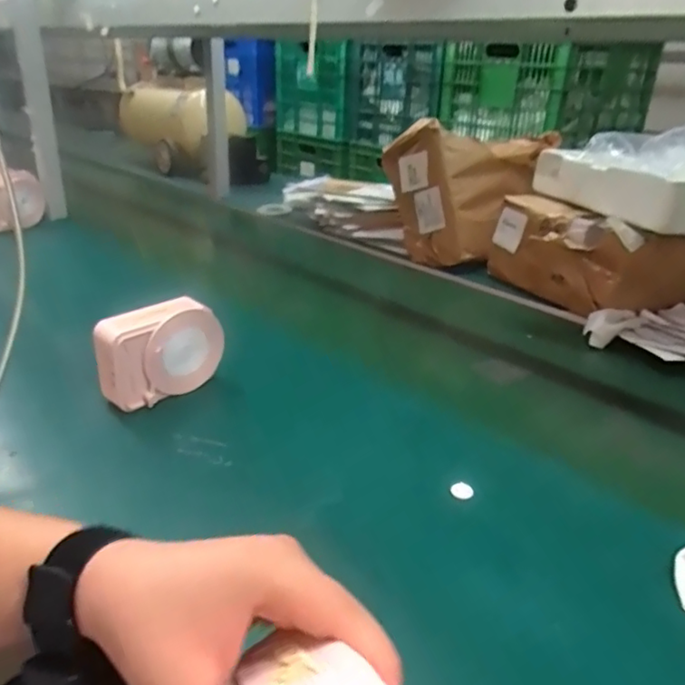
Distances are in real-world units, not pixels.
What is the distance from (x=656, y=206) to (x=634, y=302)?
6.30 inches

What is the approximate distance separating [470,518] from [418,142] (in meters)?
0.81

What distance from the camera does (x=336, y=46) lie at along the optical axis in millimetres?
2094

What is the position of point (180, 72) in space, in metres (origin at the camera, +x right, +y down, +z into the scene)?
(-0.508, -0.850, 1.871)

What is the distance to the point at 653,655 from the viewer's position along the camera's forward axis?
1.334 feet

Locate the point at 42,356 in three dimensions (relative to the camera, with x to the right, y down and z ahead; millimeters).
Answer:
(-649, 30, 1287)

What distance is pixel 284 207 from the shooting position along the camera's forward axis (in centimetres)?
151.3

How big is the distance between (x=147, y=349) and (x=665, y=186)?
28.30 inches

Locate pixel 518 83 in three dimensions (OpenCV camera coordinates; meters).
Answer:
(0.519, -0.762, 1.754)

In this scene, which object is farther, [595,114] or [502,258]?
[595,114]

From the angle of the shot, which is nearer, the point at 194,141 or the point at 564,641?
the point at 564,641

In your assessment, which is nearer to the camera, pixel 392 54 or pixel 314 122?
pixel 392 54

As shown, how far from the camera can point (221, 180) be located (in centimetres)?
176.1

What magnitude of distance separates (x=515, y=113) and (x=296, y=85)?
0.91m

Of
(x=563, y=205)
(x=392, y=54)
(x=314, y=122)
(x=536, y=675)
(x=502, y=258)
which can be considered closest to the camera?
(x=536, y=675)

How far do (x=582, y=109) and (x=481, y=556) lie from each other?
5.468 feet

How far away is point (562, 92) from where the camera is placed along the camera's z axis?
1671 mm

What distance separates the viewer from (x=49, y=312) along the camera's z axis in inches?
51.75

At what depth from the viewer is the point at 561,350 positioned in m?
0.88

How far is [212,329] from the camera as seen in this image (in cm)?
69.8

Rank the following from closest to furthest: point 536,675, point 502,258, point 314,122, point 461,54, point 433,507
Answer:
point 536,675 < point 433,507 < point 502,258 < point 461,54 < point 314,122

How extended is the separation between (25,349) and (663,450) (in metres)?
1.21

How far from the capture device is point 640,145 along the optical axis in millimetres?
1039
